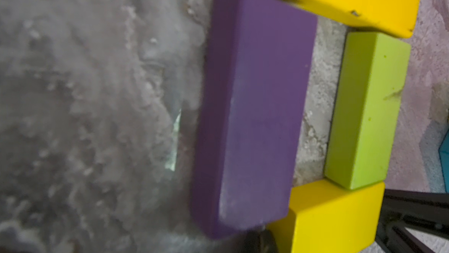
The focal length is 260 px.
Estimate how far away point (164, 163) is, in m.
0.072
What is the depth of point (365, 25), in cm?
10.0
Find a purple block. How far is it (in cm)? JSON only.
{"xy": [261, 32], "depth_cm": 6.6}
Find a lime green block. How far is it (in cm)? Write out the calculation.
Location: (376, 55)
Edge pixels: (352, 189), (380, 33)
Size in the image = √((380 − 352)² + (189 − 33)²) = 158 px
True size ≈ 5.9 cm
Distance = focal length × true size ÷ size in the image = 260 × 5.9 ÷ 158 = 9.7 cm
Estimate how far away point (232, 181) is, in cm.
6.8
